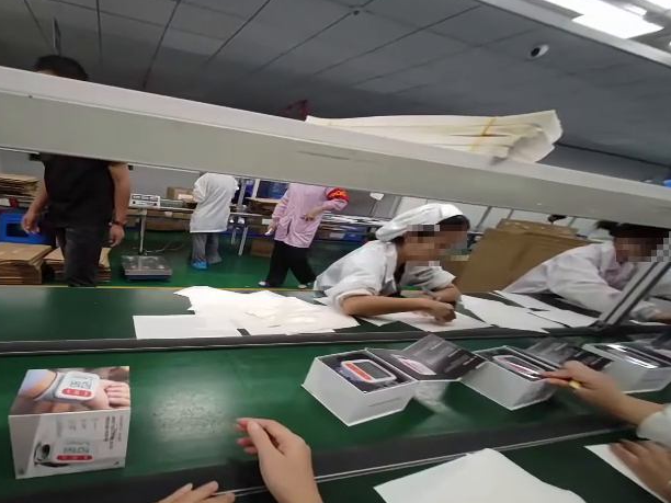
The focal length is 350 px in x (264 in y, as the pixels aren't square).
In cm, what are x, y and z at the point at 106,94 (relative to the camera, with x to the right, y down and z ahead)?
(-13.6, -13.0, 19.0)

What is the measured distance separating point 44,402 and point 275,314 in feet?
2.216

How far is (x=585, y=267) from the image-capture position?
1994 mm

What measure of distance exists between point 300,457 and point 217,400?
0.681 ft

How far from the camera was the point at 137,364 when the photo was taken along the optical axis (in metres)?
0.570

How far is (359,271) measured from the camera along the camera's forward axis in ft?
3.963

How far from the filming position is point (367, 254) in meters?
1.276

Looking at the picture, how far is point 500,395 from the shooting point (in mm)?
786

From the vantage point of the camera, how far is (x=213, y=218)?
3.254 metres

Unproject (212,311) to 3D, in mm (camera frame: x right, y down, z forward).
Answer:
(-311, 207, 849)

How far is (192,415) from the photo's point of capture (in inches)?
18.28

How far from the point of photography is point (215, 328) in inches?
29.48

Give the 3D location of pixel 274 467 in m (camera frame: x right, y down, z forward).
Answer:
(-0.061, 0.316, 0.355)

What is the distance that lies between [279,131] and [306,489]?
1.520ft

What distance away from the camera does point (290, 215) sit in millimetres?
3127

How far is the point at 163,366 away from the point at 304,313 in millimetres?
470
